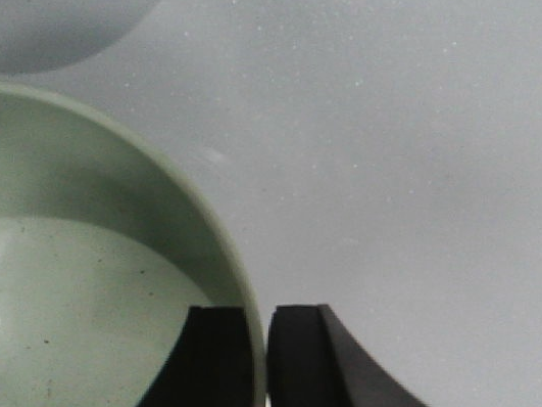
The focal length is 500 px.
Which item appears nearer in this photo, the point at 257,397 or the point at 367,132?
the point at 257,397

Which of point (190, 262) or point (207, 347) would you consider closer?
point (207, 347)

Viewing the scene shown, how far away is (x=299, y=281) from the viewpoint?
17.2cm

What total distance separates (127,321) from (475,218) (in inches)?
4.68

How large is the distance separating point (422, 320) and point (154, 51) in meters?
0.128

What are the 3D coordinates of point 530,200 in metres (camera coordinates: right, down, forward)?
(0.083, -0.001, 0.167)

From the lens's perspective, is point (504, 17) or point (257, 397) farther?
point (504, 17)

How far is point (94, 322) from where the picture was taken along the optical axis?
0.164 meters

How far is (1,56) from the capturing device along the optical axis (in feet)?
0.568

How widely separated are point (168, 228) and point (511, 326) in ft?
0.381

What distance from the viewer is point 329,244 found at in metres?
0.171

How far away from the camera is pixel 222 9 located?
16.9cm

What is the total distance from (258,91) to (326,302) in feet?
0.245

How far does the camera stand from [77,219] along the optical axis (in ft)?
0.523

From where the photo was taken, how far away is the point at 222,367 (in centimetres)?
8.9

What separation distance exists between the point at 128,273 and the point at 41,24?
0.299ft

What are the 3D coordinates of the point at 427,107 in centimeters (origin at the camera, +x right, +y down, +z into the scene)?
(5.1, -3.1, 16.7)

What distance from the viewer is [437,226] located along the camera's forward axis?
16.9 cm

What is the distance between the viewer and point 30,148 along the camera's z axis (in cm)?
14.1

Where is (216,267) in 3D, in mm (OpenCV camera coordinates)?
(-18, 21, 164)

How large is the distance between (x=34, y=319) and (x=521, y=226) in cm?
16.1
